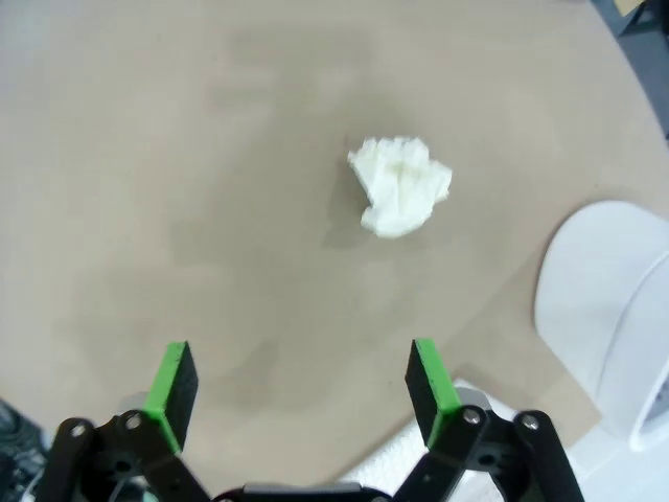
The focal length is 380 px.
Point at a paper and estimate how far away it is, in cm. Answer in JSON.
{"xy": [402, 182], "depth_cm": 18.8}
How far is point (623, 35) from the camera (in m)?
0.182
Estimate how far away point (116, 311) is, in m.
0.235
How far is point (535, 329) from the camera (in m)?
0.284
